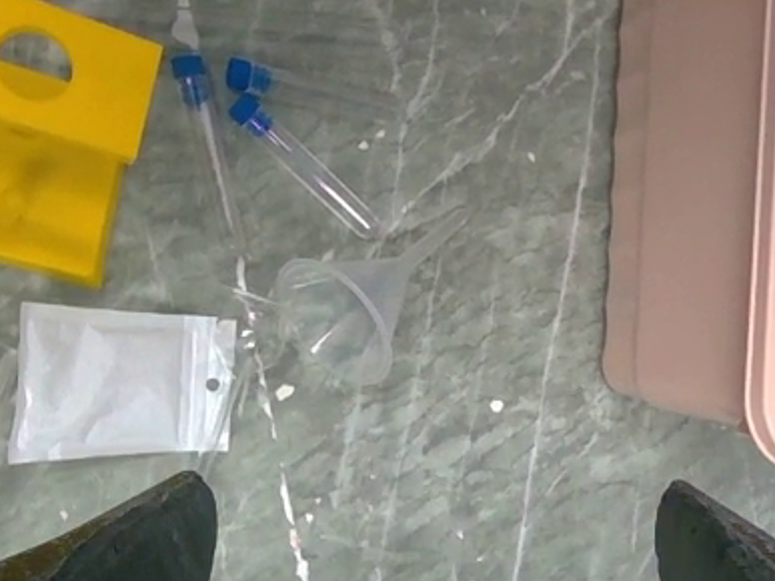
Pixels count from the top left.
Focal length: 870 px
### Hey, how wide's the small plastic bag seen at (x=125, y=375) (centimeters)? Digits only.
6

